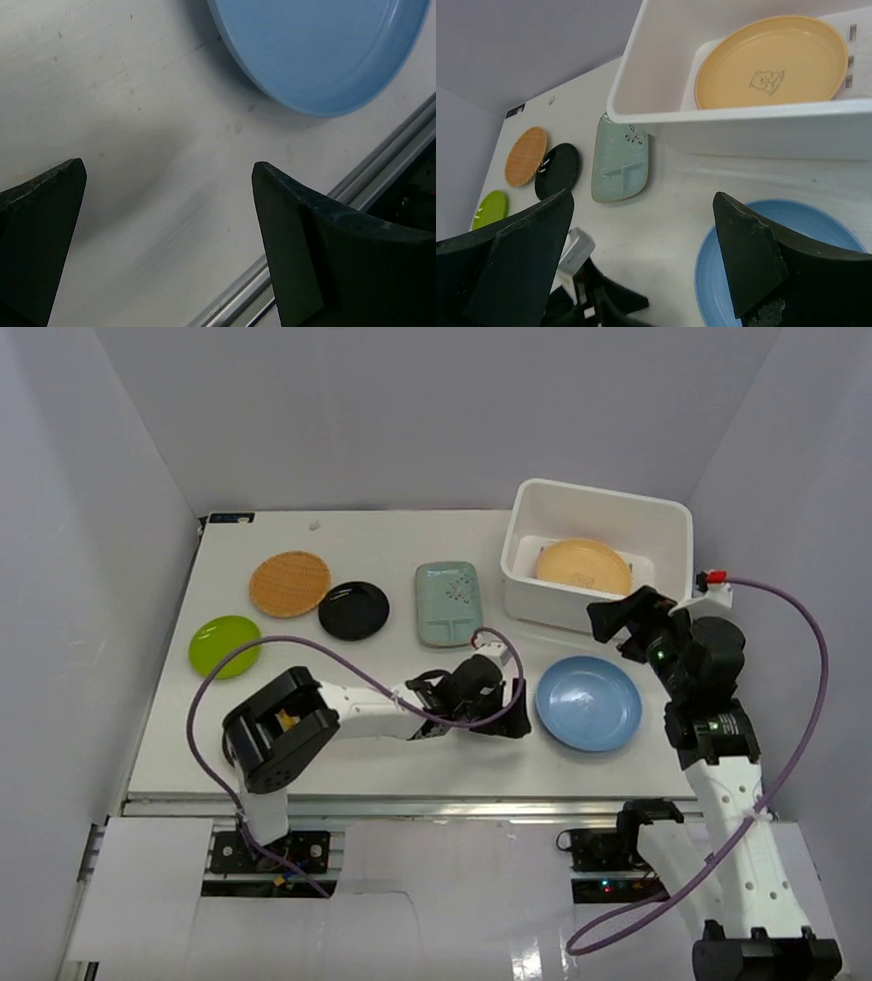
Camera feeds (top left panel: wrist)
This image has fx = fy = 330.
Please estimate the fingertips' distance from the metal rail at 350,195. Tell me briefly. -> About 0.203 meters straight-line.
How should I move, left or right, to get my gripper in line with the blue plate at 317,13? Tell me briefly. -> From what I can see, right.
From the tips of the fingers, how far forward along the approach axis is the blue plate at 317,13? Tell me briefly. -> Close to 0.114 meters.
